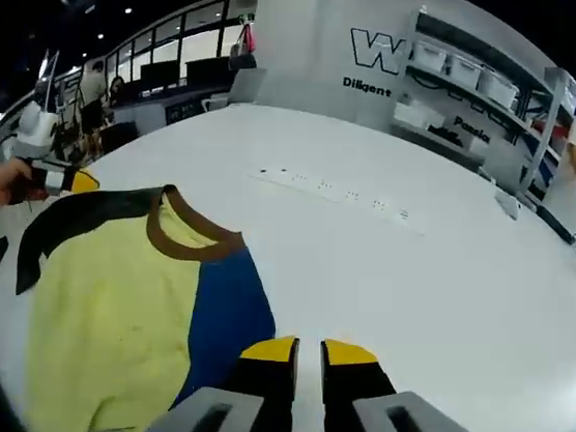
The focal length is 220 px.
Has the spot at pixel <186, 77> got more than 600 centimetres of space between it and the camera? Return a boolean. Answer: False
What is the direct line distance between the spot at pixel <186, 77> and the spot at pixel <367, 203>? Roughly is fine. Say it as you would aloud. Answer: Three hundred seventy-four centimetres.
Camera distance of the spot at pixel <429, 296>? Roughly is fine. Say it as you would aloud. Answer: Seventeen centimetres.
